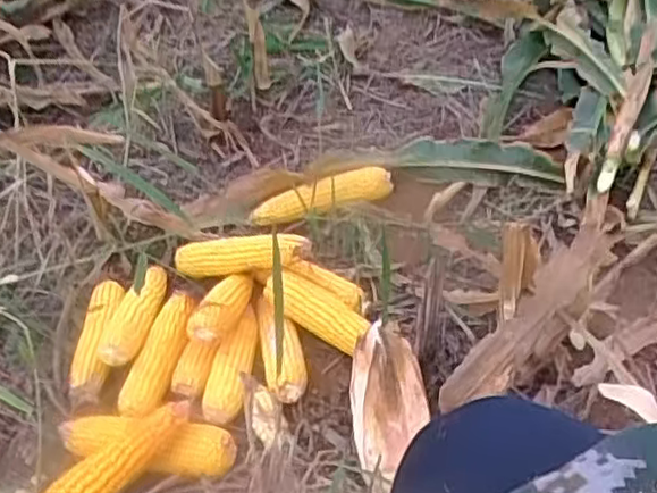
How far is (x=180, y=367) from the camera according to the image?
1015mm

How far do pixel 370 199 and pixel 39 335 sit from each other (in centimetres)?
54.4

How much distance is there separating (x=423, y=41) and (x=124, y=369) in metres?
1.09

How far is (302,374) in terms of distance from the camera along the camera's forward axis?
0.99 meters

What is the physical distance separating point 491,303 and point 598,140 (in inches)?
14.65

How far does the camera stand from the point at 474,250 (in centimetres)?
115.4

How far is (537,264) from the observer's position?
865 millimetres

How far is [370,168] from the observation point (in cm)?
126.1

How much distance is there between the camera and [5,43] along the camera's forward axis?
1.71 meters

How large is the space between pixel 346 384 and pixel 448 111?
0.64m

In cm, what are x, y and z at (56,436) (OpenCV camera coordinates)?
(-34.4, 24.0, 98.6)

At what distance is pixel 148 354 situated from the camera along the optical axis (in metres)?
1.04

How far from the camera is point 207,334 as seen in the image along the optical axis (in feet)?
3.26

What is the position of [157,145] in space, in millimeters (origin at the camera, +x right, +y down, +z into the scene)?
(-292, -171, 1328)

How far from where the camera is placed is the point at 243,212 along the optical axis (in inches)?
51.12

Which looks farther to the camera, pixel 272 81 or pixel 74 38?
pixel 74 38

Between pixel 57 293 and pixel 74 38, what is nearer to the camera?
pixel 57 293

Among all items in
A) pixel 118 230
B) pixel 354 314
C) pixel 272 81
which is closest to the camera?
pixel 354 314

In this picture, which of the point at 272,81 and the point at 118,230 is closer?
the point at 118,230

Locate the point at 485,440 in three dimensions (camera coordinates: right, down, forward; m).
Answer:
(0.086, 0.106, 0.429)

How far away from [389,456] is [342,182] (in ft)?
1.78

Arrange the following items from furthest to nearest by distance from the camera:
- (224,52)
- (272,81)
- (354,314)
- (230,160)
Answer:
(224,52), (272,81), (230,160), (354,314)

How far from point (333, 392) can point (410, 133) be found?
24.16 inches
